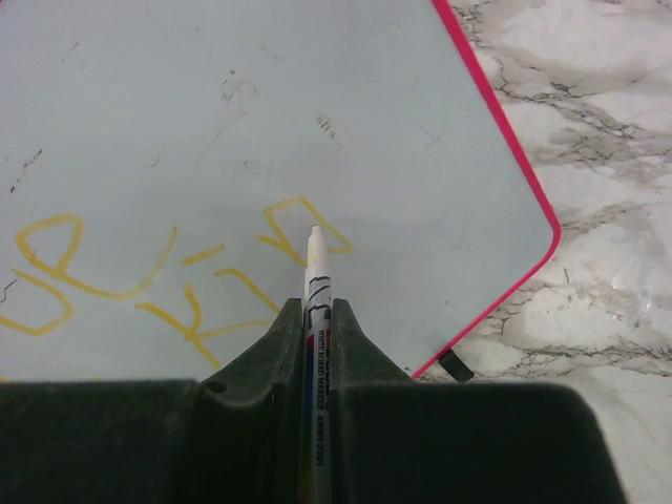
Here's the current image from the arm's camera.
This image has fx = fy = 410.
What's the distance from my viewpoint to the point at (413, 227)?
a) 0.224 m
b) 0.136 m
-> a) 0.224 m
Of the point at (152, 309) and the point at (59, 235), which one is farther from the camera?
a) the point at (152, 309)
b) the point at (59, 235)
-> a) the point at (152, 309)
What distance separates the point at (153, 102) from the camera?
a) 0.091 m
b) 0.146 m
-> b) 0.146 m
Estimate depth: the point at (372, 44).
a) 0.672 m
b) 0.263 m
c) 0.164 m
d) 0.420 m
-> c) 0.164 m
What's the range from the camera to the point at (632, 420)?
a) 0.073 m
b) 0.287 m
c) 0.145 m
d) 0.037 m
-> b) 0.287 m
